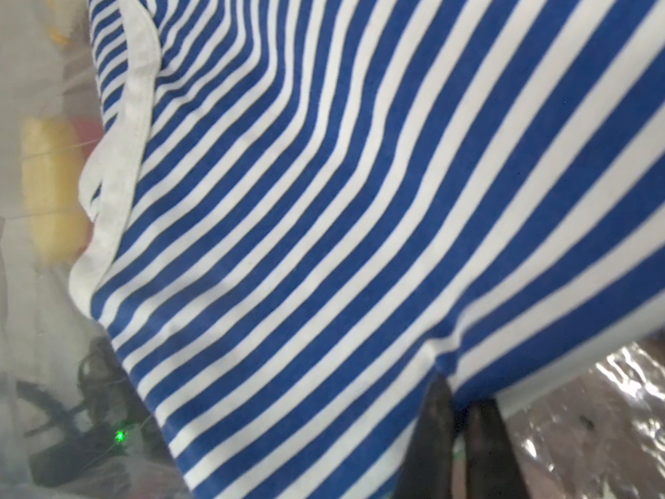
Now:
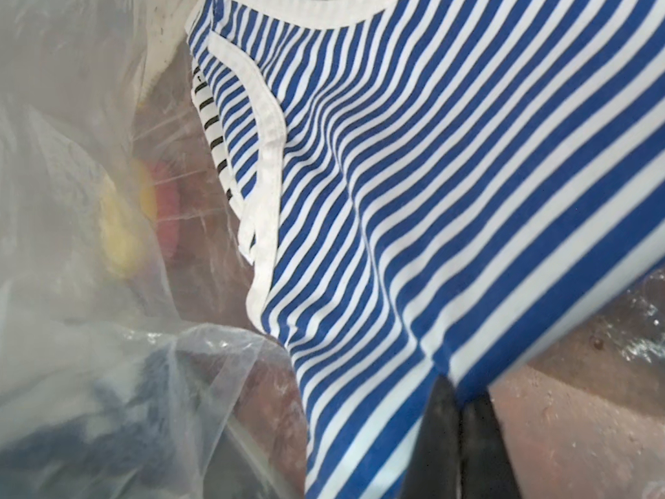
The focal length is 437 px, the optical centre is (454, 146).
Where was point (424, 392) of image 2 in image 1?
moved
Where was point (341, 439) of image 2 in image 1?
moved
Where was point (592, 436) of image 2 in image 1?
out of view
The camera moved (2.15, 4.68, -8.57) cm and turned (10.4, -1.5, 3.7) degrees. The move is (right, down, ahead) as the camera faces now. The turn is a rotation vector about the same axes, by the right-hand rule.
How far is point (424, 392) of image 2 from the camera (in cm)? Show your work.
Match in image 1: it moved, so can't triangulate
Depth ≈ 12.5 cm
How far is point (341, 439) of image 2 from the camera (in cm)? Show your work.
Match in image 1: it moved, so can't triangulate
Depth ≈ 13.7 cm
